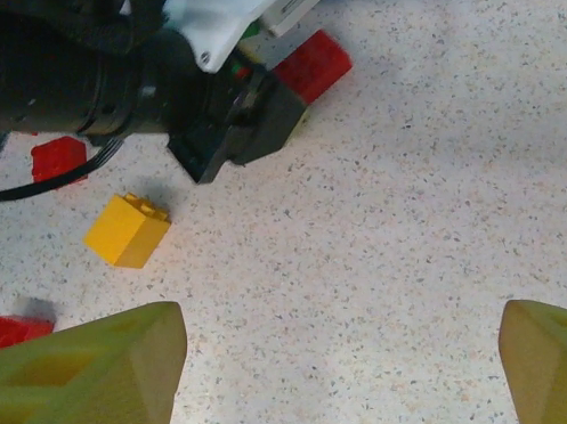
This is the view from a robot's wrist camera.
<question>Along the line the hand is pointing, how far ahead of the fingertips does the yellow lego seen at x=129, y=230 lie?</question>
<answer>The yellow lego seen at x=129, y=230: 17.2 centimeters.</answer>
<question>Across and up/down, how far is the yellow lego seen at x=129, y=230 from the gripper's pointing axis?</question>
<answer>It's 13.7 centimeters left and 10.0 centimeters down in the gripper's frame.</answer>
